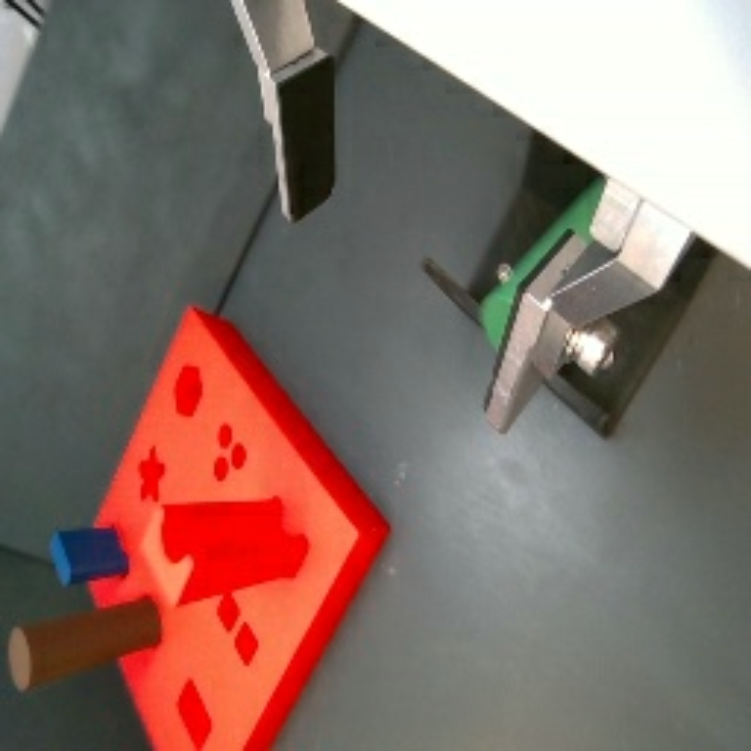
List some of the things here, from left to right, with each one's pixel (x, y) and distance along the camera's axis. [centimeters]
1. brown cylinder peg: [39, 652]; 30.7 cm
2. blue peg: [92, 552]; 39.8 cm
3. red block: [233, 547]; 27.5 cm
4. red shape sorting board: [250, 541]; 29.1 cm

